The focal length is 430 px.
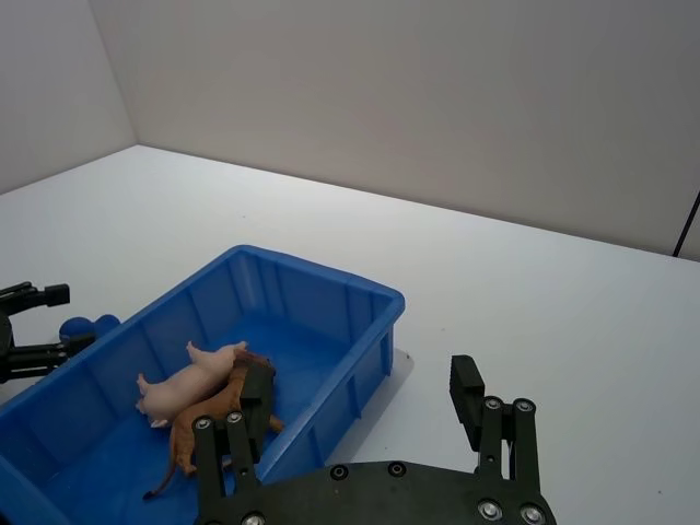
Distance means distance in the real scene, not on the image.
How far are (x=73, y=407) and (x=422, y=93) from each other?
46.9 cm

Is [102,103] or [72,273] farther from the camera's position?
[102,103]

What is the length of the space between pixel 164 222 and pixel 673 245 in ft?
2.041

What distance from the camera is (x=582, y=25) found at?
40.2cm

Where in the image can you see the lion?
(216, 416)

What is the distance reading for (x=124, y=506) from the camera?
277 millimetres

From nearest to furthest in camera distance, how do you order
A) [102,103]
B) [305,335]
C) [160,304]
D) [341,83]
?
[160,304] < [305,335] < [341,83] < [102,103]

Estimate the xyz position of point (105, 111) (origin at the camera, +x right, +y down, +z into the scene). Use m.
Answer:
(-0.461, -0.290, 0.813)

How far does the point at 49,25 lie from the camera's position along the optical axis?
70.0cm

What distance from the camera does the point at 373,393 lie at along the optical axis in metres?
0.339

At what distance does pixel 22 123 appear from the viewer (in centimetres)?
71.1

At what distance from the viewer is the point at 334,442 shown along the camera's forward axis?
0.298 m

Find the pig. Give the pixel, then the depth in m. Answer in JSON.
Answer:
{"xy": [186, 384], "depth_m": 0.318}

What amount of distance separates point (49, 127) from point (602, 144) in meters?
0.849

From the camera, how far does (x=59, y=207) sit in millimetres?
662

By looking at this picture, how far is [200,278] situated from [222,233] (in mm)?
209

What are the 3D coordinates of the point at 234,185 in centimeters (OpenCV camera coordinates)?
(-17.9, -12.3, 68.1)

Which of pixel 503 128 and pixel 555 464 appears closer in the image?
pixel 555 464

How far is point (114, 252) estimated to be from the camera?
543mm
